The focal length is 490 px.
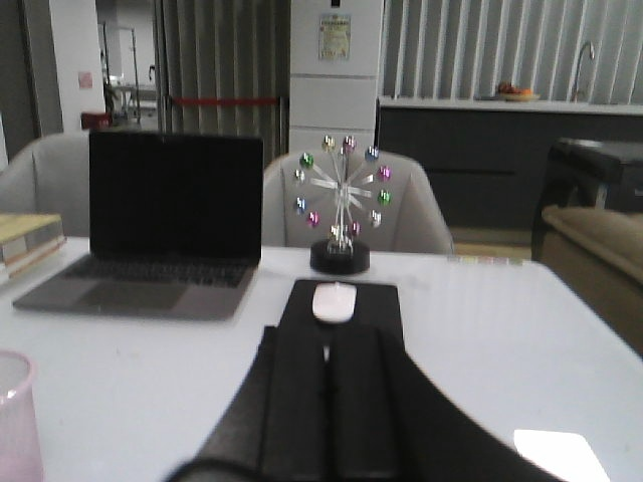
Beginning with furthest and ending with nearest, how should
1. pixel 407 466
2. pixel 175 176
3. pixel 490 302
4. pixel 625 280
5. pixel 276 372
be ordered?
pixel 625 280 → pixel 175 176 → pixel 490 302 → pixel 276 372 → pixel 407 466

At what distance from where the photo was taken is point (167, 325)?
0.642 m

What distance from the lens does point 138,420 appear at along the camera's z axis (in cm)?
46.8

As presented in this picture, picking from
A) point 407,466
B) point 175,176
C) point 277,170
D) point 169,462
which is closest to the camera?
point 407,466

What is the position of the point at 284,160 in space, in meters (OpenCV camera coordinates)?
(-0.074, -0.152, 1.088)

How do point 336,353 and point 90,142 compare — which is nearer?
point 336,353

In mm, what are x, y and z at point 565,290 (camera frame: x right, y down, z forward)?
(389, 97, 785)

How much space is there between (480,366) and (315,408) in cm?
53.3

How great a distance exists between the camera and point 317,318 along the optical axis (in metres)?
0.663

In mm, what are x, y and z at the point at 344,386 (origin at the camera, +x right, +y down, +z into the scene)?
(5, 30, 95)

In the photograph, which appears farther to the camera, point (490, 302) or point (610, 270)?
point (610, 270)

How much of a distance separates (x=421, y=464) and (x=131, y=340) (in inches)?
23.36

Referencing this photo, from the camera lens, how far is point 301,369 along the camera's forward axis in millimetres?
99

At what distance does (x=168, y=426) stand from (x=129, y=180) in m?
0.500

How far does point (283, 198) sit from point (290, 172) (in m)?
0.061

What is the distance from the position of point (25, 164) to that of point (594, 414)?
1.231 meters

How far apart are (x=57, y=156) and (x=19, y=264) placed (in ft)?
1.729

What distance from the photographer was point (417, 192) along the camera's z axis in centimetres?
101.5

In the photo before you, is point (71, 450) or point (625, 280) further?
point (625, 280)

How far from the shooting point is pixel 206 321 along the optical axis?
65.4 centimetres

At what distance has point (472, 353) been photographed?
595 mm

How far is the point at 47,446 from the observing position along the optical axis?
433mm

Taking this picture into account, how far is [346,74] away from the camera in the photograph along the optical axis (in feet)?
10.067
